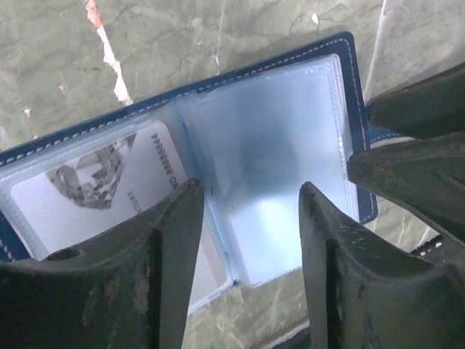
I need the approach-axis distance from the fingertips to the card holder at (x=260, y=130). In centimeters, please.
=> 2.3
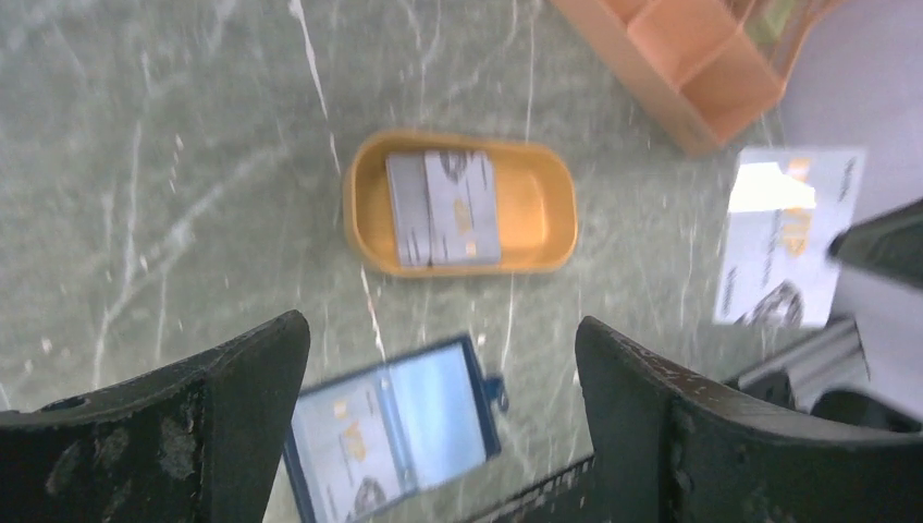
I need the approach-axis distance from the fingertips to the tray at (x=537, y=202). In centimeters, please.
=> 23.1
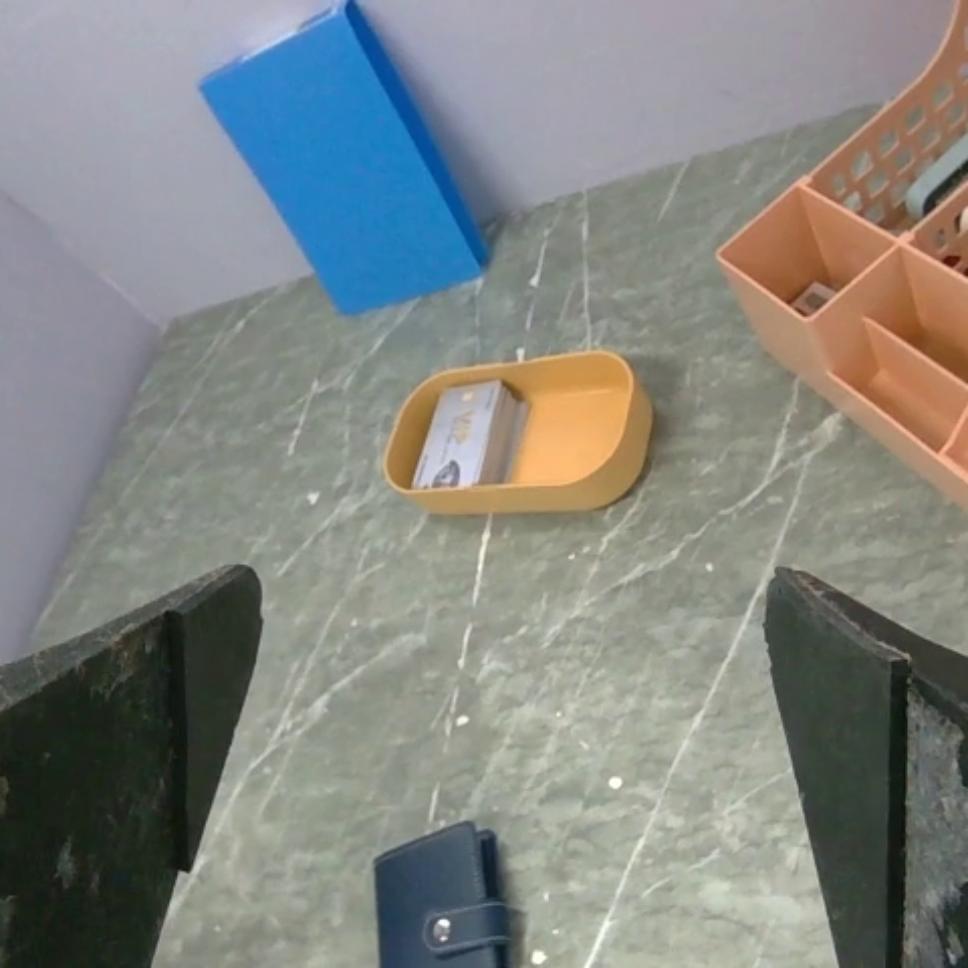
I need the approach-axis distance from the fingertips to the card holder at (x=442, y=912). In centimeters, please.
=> 3.9
